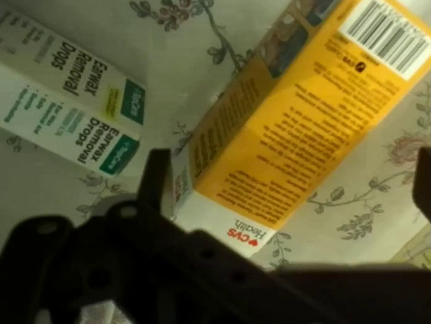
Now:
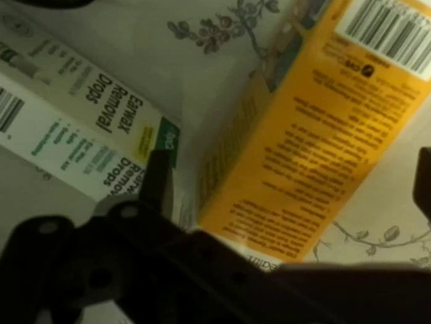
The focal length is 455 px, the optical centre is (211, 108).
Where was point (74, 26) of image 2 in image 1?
[38, 4]
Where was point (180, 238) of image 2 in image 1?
on the gripper
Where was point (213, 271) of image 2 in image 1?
on the gripper
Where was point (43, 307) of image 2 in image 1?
on the gripper
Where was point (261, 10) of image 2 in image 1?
out of view
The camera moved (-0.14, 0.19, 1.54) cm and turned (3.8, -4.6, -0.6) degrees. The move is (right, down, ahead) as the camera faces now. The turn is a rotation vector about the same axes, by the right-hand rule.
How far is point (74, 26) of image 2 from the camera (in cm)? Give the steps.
Match in image 1: (38, 4)
Lens distortion: small
With the camera's turn undone = (38, 4) rotated by (-3.8, 4.6, 0.6) degrees = (81, 36)
Disparity in y = 36 - 26 = 10 px
Pixels from centre = 36 - 108 = -72 px
Depth = (focal length × move down - pixels from centre × move ahead) / disparity = (455 × 0.19 - (-72) × 1.54) / 10 = (86.45 - (-110.88)) / 10 = 197.33 / 10 = 19.7 cm
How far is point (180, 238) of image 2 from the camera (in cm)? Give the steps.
Match in image 1: it moves with the camera, so can't triangulate
Depth ≈ 9.7 cm
